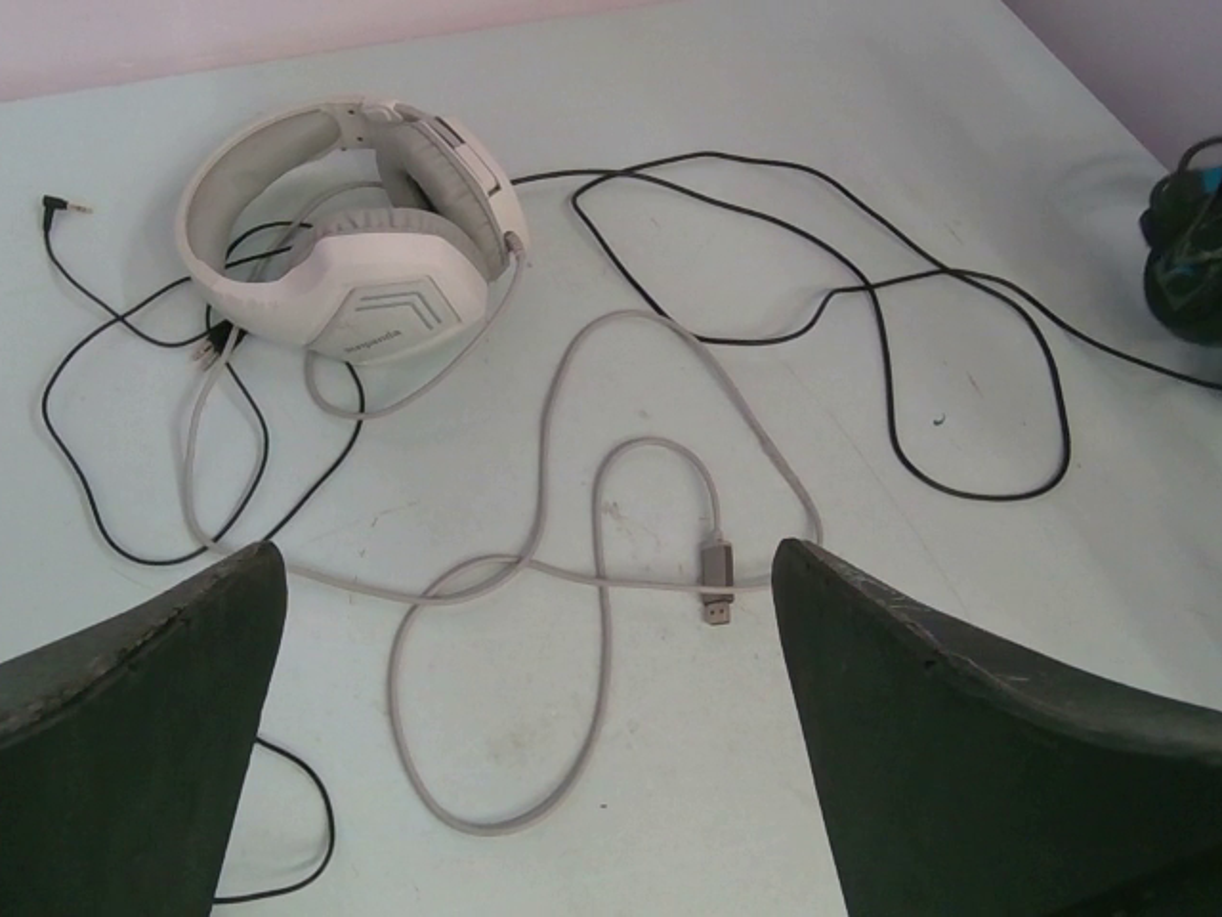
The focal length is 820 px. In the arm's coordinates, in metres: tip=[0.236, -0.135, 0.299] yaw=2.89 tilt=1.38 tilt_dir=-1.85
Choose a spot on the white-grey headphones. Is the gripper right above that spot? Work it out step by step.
White-grey headphones: pixel (377, 295)
Spot straight below the gripper: (466, 779)
Offset right in the image ≈ -0.060 m
Offset up in the image ≈ 0.233 m
Image right, in the arm's axes = (cos(yaw), sin(yaw)) = (cos(2.89), sin(2.89)) = (-0.969, 0.249)
Image up, in the arm's axes = (-sin(yaw), cos(yaw)) = (-0.249, -0.969)
Move = offset right × image right + offset up × image up = -0.060 × (-0.969, 0.249) + 0.233 × (-0.249, -0.969) = (0.000, -0.241) m
Goal = tip + move = (0.236, -0.135) + (0.000, -0.241) = (0.236, -0.376) m
Length of the move = √(0.000² + (-0.241)²) = 0.241 m
Lined up (within 0.02 m)? 0.241 ≥ 0.02, so no
